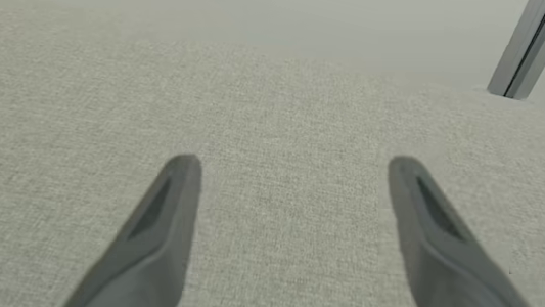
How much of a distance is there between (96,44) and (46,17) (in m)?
0.07

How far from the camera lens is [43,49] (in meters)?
0.36

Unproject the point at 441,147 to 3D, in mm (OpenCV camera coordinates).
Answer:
(111, -4, 319)

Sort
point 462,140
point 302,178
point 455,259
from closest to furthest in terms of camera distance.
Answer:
1. point 455,259
2. point 302,178
3. point 462,140

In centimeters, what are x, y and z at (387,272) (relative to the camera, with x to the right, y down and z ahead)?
(5.2, 5.4, 22.6)

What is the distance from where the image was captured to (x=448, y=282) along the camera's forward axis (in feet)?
0.24

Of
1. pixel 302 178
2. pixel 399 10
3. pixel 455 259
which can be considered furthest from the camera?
pixel 399 10

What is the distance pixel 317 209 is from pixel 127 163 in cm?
10.0

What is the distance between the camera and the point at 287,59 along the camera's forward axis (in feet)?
1.34

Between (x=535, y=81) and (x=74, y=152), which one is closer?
(x=74, y=152)

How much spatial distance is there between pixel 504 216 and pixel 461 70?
0.50m

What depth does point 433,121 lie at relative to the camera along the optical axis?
0.35 meters

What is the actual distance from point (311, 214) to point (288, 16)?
1.729ft

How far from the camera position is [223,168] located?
270 millimetres

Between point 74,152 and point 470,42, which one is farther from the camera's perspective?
point 470,42

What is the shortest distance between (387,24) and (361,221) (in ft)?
1.70

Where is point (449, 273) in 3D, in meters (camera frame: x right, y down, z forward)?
(0.026, 0.018, 0.073)

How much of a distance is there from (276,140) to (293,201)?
55 millimetres

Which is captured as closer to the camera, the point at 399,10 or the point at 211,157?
the point at 211,157

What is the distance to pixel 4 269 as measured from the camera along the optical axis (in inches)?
7.97

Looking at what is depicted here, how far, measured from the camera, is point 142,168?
260mm

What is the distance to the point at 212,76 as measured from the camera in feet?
1.19

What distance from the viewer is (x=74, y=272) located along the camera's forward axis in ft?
0.67
